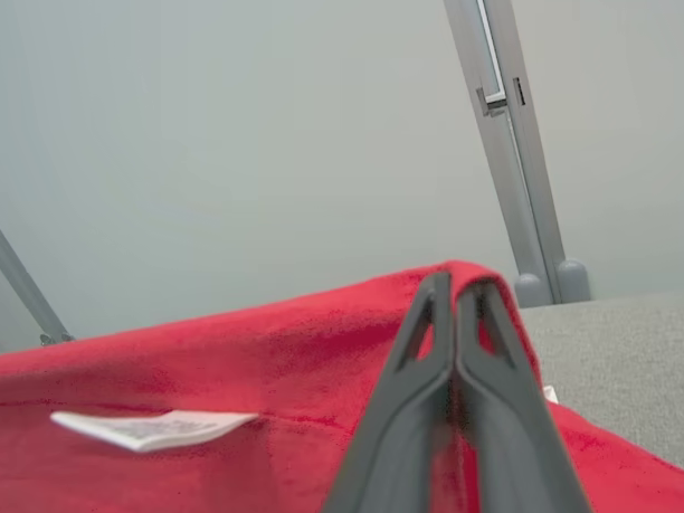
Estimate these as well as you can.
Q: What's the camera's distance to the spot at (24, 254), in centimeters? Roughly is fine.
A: 112 cm.
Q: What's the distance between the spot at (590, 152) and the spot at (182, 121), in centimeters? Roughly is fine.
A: 56 cm.
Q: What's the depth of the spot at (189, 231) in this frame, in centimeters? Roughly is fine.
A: 92 cm.
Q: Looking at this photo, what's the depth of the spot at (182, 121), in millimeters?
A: 821 mm.
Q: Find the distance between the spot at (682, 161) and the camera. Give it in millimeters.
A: 582 mm.
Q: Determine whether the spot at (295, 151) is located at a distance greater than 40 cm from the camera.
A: Yes.
